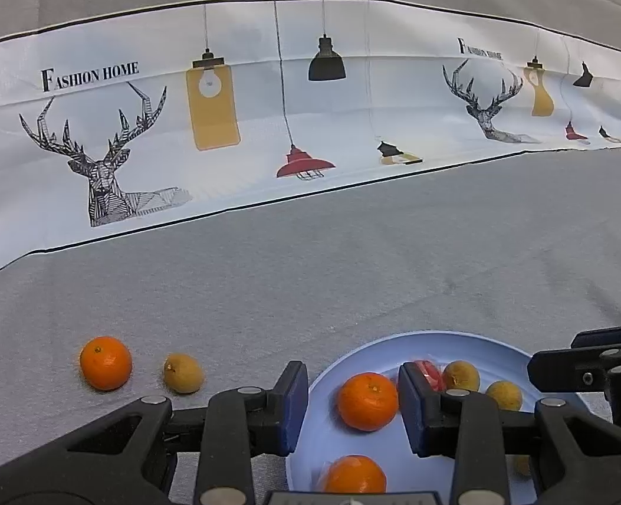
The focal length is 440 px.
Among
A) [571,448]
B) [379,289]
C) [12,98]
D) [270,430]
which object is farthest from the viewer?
[12,98]

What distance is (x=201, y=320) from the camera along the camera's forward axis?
34.3 centimetres

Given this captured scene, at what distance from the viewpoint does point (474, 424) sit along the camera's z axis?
86 millimetres

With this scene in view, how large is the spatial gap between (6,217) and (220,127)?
298mm

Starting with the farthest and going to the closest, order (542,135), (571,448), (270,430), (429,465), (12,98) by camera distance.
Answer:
(542,135) → (12,98) → (429,465) → (270,430) → (571,448)

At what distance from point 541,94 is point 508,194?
363mm

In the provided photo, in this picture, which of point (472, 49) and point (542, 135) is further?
point (542, 135)

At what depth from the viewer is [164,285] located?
37.5 cm

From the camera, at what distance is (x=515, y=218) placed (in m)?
0.485

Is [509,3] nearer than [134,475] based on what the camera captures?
No

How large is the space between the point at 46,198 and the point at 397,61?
0.523m

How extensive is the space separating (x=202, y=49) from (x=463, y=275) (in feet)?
1.380

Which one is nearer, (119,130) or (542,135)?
(119,130)

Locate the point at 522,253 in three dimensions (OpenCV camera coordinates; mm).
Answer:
(222, 0, 425)

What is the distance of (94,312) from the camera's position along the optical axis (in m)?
0.340

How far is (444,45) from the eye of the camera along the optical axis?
0.630m

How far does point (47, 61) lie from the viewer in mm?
433

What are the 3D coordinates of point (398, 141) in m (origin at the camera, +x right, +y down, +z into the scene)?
(0.130, -0.166, 0.632)

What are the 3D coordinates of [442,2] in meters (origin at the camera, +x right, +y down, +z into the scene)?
(0.203, -0.410, 0.608)

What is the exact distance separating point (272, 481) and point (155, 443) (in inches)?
6.85

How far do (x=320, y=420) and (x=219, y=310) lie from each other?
13.8 centimetres

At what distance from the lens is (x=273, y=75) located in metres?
0.560

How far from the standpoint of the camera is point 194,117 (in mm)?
536
